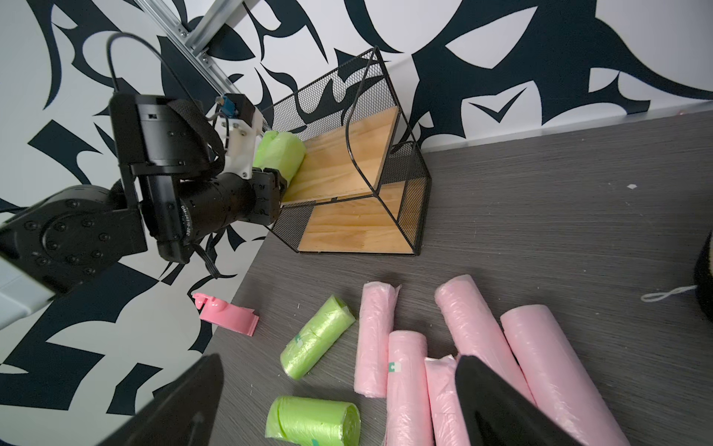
Horizontal move in the image needed to bring the lime-green roll @ (332,319) to the labelled pink roll @ (568,398): right.
the lime-green roll @ (332,319) is the destination; in depth from the camera, the labelled pink roll @ (568,398) goes farther
